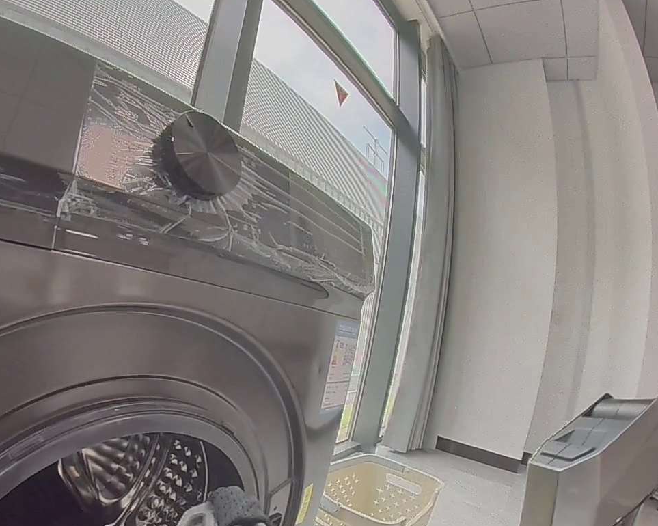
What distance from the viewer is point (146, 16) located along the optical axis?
895 mm

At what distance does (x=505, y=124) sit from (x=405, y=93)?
79.2 centimetres

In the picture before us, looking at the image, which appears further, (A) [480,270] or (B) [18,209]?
(A) [480,270]

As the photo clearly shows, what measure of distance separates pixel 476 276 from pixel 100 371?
99.14 inches

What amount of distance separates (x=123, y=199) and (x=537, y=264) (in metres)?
2.59

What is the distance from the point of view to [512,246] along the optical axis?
7.816 feet

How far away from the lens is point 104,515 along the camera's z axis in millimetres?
400

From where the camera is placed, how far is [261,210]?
275 millimetres

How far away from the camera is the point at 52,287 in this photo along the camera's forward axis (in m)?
0.14

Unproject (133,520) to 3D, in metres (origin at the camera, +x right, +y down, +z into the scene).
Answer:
(-0.299, 0.428, 0.427)

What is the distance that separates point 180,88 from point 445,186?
6.194 feet

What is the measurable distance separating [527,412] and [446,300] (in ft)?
2.93

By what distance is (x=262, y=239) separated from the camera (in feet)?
0.89

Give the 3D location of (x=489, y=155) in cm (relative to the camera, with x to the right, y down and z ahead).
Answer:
(117.0, -77.4, 257.6)

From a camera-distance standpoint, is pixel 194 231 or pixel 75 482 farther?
pixel 75 482

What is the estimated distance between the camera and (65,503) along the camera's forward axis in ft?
1.13

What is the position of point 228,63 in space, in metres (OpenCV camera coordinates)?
(-0.258, -0.594, 0.965)

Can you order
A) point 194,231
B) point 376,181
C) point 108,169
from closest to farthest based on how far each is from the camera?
1. point 108,169
2. point 194,231
3. point 376,181

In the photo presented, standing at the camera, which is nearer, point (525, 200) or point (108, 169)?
point (108, 169)

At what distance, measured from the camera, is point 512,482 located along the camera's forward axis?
6.110 feet

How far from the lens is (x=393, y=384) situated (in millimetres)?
2214

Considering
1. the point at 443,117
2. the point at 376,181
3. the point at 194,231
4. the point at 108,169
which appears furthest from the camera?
the point at 443,117

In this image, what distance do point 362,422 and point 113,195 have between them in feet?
7.10
